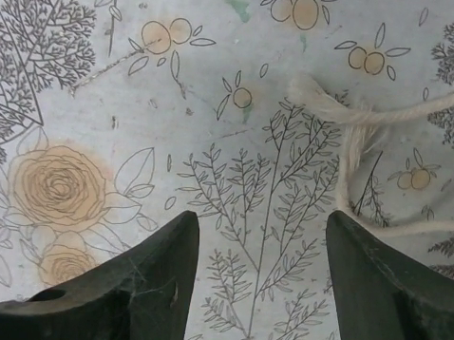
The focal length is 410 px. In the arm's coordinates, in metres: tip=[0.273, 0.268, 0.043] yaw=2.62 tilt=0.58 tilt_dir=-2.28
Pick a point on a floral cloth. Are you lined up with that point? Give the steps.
Floral cloth: pixel (29, 168)
Going straight down, the gripper lands at: (252, 181)
Error right in the picture ≈ -0.094 m
Error up in the picture ≈ 0.012 m
Picture right, in the arm's axes = (cos(yaw), sin(yaw)) = (cos(2.62), sin(2.62)) = (-0.867, 0.498)
Picture up, in the arm's axes = (-sin(yaw), cos(yaw)) = (-0.498, -0.867)
Move = error right × picture right + error up × picture up = -0.094 × (-0.867, 0.498) + 0.012 × (-0.498, -0.867) = (0.076, -0.057) m
Goal = tip + move = (0.273, 0.268) + (0.076, -0.057) = (0.349, 0.211) m
Distance to move = √(0.076² + (-0.057)²) = 0.095 m
Lined up (within 0.02 m)? 0.095 ≥ 0.02, so no
